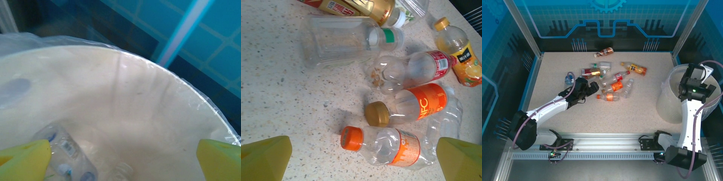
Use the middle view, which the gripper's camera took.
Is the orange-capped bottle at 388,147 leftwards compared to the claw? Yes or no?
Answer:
No.
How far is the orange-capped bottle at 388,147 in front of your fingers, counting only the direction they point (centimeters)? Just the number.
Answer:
7.2
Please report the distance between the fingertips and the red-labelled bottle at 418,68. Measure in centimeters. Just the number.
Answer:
20.1
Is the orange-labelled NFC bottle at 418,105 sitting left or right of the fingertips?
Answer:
right
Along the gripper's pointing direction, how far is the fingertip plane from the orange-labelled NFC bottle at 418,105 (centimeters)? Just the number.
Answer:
12.8
